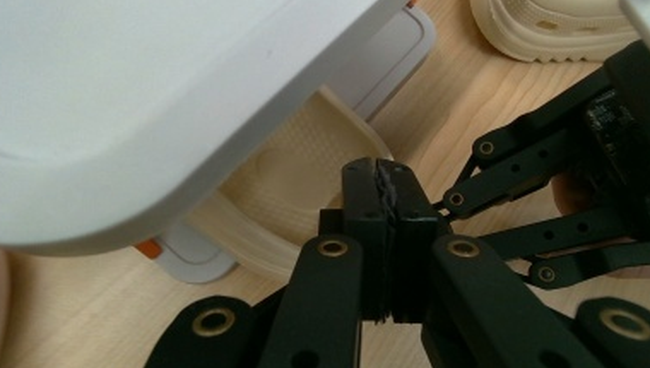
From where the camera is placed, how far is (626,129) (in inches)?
4.69

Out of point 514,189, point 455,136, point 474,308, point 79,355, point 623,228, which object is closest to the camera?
point 474,308

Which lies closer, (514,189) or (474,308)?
(474,308)

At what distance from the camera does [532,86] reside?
286 millimetres

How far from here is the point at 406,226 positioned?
0.264 ft

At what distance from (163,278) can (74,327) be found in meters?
0.045

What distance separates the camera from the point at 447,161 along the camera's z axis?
0.251 meters

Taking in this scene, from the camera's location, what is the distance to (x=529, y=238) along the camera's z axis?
0.131m

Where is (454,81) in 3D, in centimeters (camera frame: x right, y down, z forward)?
(9.6, -7.6, 27.1)

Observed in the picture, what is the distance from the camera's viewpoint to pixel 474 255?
70 millimetres

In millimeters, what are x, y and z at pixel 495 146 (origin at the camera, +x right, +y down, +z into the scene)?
(67, -15, 143)

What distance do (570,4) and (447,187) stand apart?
0.149 meters

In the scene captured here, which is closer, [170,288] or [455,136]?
[170,288]

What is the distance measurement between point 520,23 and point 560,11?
25mm

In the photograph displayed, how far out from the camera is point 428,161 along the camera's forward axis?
0.814ft

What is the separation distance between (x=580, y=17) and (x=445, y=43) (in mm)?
92

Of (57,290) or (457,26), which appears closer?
(57,290)

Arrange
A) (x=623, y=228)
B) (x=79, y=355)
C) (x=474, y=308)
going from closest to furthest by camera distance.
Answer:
(x=474, y=308) → (x=623, y=228) → (x=79, y=355)

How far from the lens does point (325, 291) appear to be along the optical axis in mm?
62

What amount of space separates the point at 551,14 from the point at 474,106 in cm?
7.8

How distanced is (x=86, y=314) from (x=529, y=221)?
0.270 meters

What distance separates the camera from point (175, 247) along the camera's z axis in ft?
0.637

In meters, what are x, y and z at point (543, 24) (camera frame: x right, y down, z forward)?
(0.156, -0.114, 0.259)
